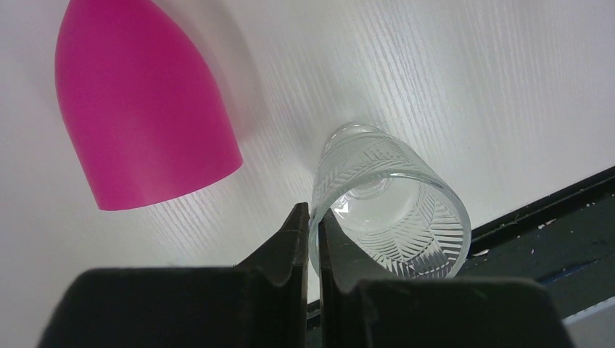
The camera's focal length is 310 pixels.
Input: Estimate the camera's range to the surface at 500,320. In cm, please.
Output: 3.0 cm
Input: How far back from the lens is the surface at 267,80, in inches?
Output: 8.4 in
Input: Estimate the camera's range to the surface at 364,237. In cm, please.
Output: 17.1 cm
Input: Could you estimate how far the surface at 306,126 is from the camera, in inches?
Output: 9.0 in
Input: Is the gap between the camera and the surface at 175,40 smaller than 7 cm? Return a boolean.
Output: false
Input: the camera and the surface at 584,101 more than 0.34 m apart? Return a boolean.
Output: false
